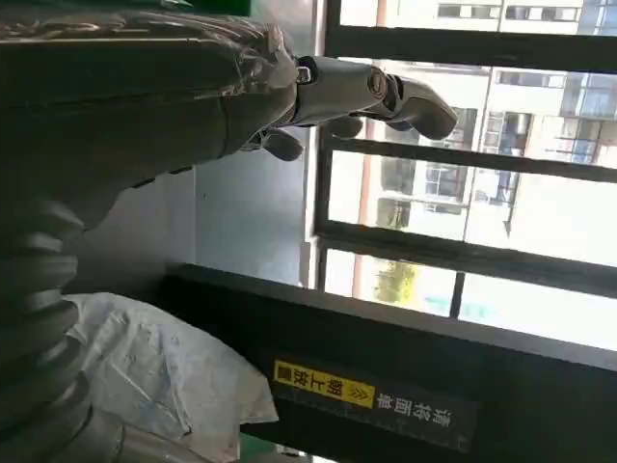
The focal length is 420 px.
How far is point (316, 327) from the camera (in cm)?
33.8
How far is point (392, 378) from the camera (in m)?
0.322
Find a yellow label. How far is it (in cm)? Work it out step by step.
Position in the image: (298, 376)
Edge pixels: (274, 370), (373, 397)
Span in the image = sqrt((373 - 274)^2 + (397 - 370)^2) = 103 px
Physical span: about 8.8 cm
Distance = focal length * physical span / span in the image = 420 * 8.8 / 103 = 35.9 cm
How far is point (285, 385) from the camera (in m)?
0.355
